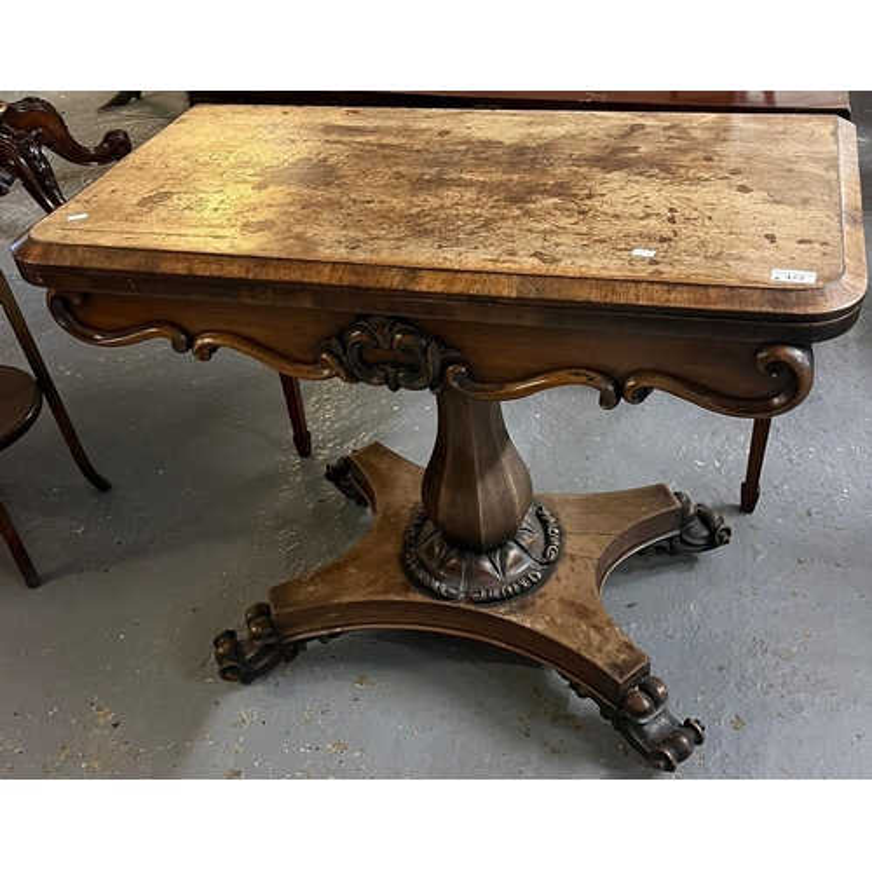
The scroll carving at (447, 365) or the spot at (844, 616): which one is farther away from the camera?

The spot at (844, 616)

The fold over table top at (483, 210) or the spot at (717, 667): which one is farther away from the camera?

The spot at (717, 667)

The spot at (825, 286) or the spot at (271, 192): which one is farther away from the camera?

The spot at (271, 192)

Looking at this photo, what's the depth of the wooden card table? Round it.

Approx. 1.3 m

